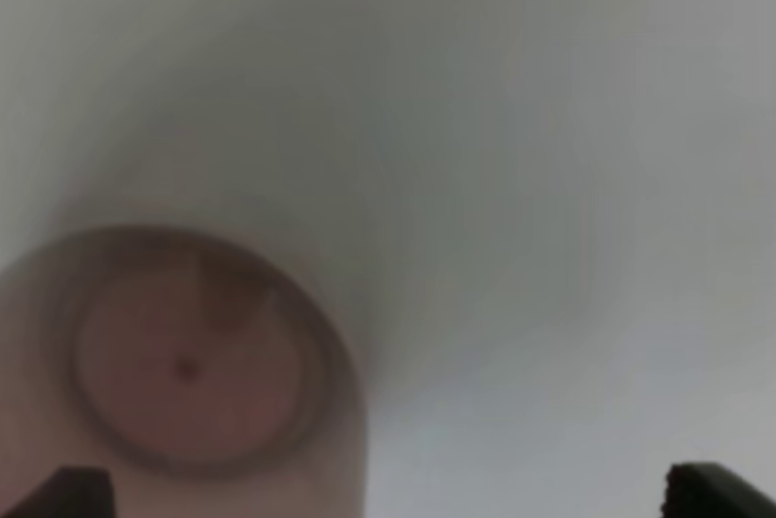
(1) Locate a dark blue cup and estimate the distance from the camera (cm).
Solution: No dark blue cup in view, so I can't say.
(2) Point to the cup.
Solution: [194, 367]
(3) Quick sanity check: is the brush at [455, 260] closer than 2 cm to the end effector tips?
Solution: This image doesn't seem to have a brush in it.
